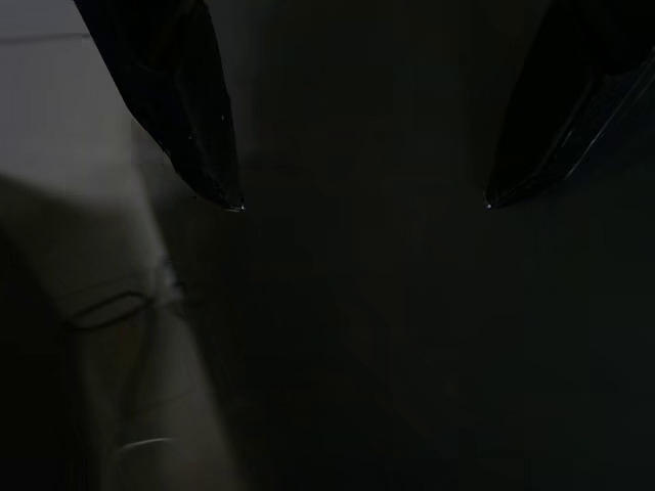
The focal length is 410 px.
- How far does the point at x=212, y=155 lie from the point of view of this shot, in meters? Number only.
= 0.086
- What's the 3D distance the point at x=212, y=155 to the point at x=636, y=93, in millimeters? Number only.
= 79
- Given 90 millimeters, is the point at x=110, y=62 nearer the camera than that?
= Yes.
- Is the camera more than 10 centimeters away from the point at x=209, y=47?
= No.
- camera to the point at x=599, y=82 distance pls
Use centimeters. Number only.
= 6.6
